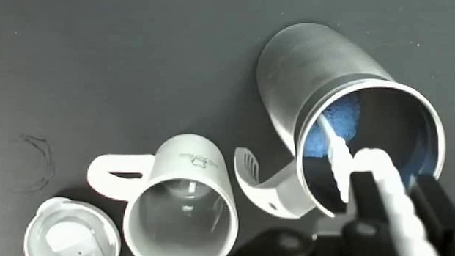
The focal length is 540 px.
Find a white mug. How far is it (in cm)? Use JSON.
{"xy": [179, 218], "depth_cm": 49.2}
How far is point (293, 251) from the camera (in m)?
0.117
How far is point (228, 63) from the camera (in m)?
0.502
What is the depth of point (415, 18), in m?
0.515
